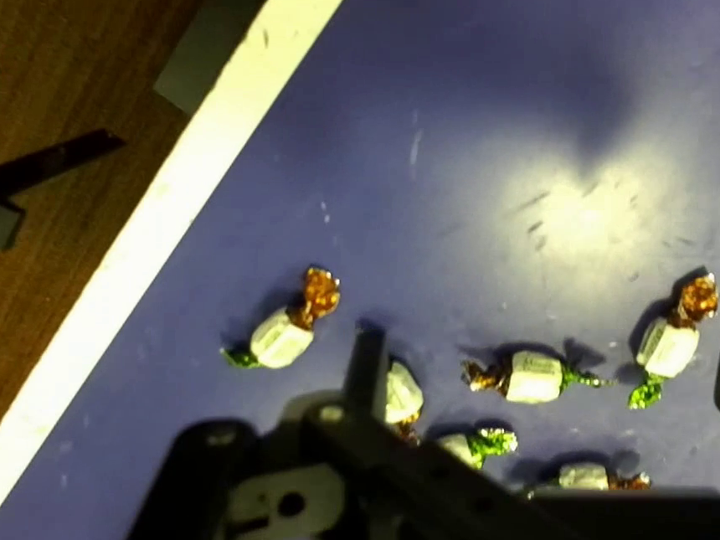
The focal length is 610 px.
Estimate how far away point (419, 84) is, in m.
0.214
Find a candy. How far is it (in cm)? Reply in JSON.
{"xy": [283, 335], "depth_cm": 24.0}
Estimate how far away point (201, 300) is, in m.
0.253
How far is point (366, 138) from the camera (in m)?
0.223
